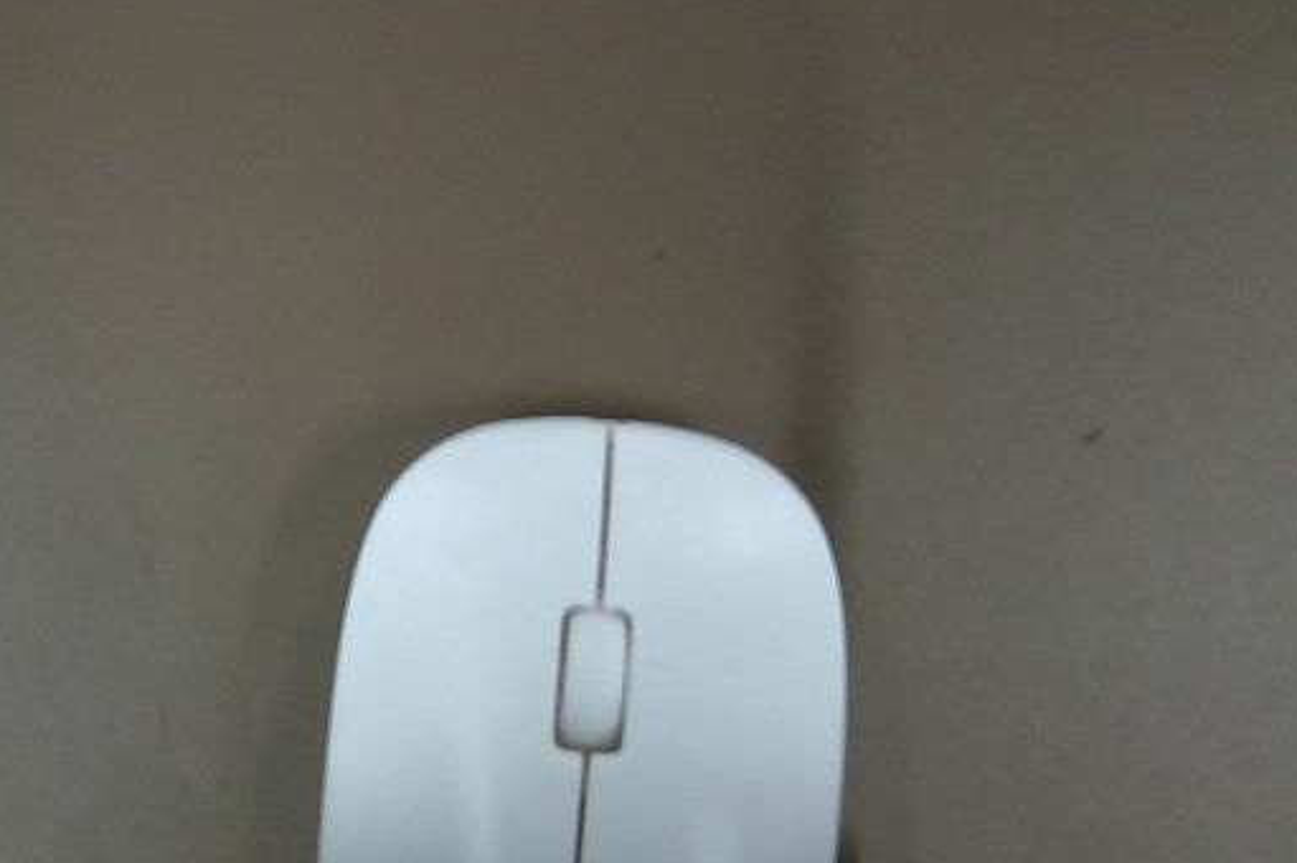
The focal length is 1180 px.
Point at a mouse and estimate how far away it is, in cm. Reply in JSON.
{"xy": [587, 742], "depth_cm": 13.1}
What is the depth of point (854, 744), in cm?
15.1
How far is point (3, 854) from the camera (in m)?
0.16
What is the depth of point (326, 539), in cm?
14.9
